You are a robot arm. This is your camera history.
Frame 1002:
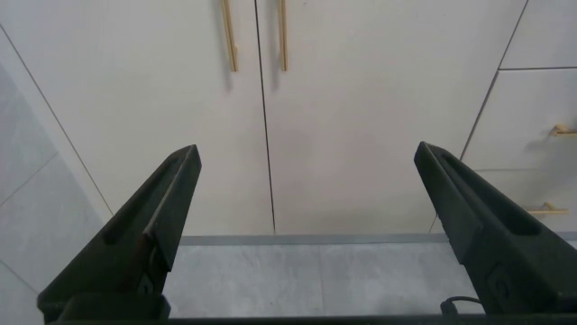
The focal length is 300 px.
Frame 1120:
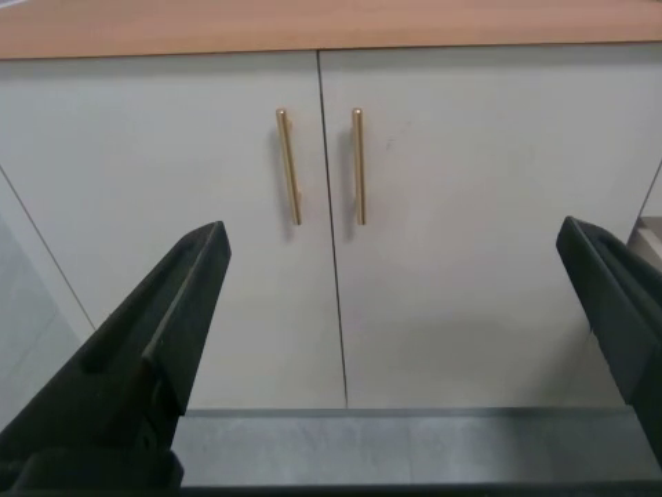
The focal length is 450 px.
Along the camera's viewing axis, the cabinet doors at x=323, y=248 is 58.8 centimetres out.
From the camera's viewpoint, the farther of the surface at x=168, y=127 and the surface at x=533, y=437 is the surface at x=533, y=437.
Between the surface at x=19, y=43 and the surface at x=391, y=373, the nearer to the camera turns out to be the surface at x=19, y=43.
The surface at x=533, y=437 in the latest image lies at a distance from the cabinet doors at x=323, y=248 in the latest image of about 61.8 centimetres.
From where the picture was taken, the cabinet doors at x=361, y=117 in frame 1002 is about 53.2 centimetres away.
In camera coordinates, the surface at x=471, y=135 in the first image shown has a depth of 55.6 centimetres.
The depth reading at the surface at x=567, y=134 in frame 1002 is 53.6 centimetres.
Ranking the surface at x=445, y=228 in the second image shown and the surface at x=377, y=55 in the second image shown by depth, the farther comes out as the surface at x=445, y=228 in the second image shown.
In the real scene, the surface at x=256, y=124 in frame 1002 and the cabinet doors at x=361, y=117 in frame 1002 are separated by 19.2 centimetres, point to point.
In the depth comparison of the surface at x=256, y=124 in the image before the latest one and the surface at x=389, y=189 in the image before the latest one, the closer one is the surface at x=256, y=124 in the image before the latest one.
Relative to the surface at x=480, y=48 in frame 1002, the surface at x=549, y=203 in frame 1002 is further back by 21.1 centimetres.
